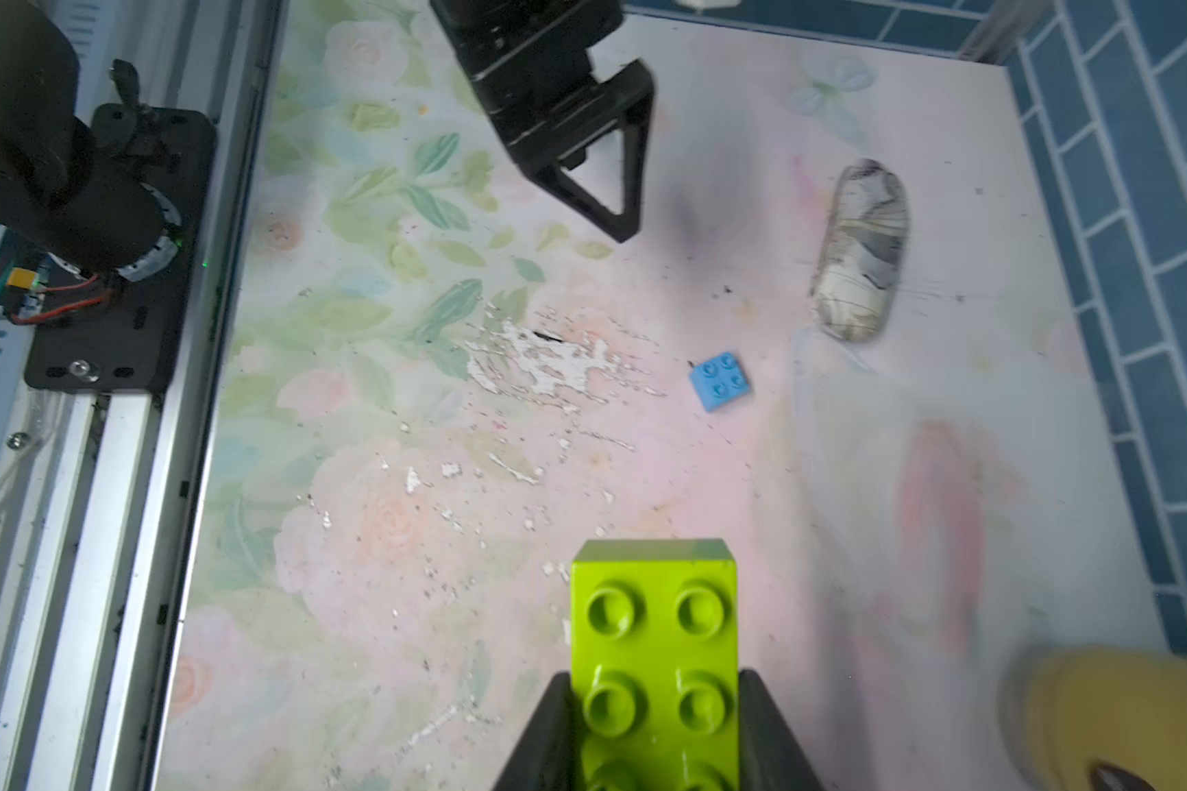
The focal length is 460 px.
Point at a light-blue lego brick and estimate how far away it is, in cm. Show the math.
Location: (717, 378)
Endpoints: (696, 392), (741, 370)
Size in pixels = sqrt((741 - 696)^2 + (392 - 370)^2) = 50 px
Real size: about 3.8 cm
Distance = focal length * real size / size in pixels = 460 * 3.8 / 50 = 35.0 cm
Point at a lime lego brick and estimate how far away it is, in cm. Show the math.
Location: (653, 672)
Endpoints: (571, 683), (737, 680)
Size in pixels = sqrt((737 - 571)^2 + (683 - 680)^2) = 166 px
Real size: about 2.9 cm
Distance = focal length * real size / size in pixels = 460 * 2.9 / 166 = 8.0 cm
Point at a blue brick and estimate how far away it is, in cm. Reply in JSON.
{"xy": [1165, 421], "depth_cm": 40.8}
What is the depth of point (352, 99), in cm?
37.1
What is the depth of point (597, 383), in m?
0.348
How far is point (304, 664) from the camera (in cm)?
27.5
